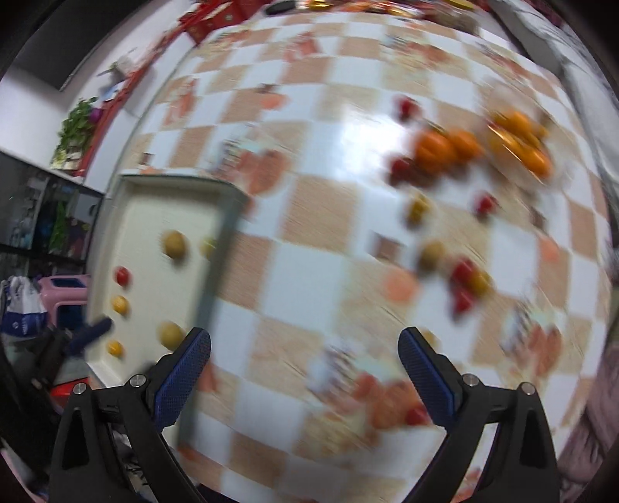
Depth reading at the tray at 116,217?
about 25.6 centimeters
Point 286,110 is how far from the camera?
about 23.0 centimeters
What's the camera depth reading for point 324,431?
about 17.7 centimeters
Point 421,207 — depth?
about 16.6 centimeters
